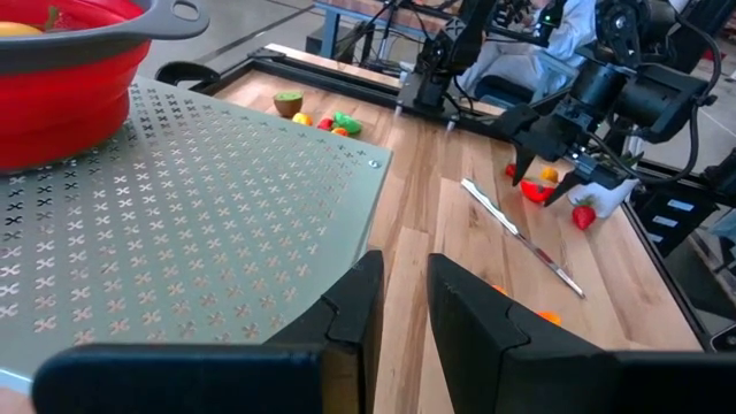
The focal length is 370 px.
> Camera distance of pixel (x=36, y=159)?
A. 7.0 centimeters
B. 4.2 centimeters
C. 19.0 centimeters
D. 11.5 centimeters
C
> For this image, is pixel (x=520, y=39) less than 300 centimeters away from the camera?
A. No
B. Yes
B
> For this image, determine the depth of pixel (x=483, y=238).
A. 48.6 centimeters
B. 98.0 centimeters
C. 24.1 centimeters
A
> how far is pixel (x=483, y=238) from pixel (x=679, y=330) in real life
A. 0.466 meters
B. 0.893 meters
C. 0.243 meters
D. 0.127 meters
C
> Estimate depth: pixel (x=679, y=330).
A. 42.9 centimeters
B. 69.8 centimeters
A
